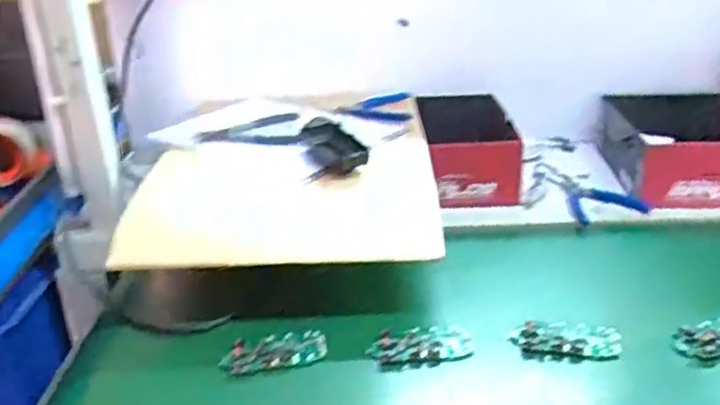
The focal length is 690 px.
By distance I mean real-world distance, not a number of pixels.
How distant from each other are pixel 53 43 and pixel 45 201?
0.184 m

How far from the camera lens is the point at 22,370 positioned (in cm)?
85.5

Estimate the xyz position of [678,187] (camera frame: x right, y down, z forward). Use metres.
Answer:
(0.405, -0.018, 0.873)

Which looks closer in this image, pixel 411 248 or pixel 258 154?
pixel 411 248

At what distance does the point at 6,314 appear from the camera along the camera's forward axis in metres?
0.823

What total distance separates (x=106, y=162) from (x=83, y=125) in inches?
2.07

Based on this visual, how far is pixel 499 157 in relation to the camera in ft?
2.962

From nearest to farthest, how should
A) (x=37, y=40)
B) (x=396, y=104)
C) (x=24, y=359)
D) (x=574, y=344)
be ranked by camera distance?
(x=574, y=344) < (x=37, y=40) < (x=24, y=359) < (x=396, y=104)

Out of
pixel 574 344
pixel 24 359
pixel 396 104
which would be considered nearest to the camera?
pixel 574 344

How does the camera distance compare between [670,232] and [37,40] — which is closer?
[37,40]

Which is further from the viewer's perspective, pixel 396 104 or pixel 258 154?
pixel 396 104

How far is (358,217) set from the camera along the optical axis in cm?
73.9

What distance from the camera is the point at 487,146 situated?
90.8 cm

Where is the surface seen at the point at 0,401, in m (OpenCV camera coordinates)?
(-0.427, 0.237, 0.815)

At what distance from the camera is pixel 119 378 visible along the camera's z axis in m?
0.670

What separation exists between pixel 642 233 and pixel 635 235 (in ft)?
0.034

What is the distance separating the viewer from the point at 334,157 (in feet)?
2.682

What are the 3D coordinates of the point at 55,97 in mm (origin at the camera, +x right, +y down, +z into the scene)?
(-351, -122, 790)

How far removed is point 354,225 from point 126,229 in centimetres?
23.6

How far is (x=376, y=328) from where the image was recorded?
0.692m

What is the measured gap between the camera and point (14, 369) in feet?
2.767

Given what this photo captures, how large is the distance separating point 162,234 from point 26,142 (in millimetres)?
328

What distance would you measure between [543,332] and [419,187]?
20.0 centimetres
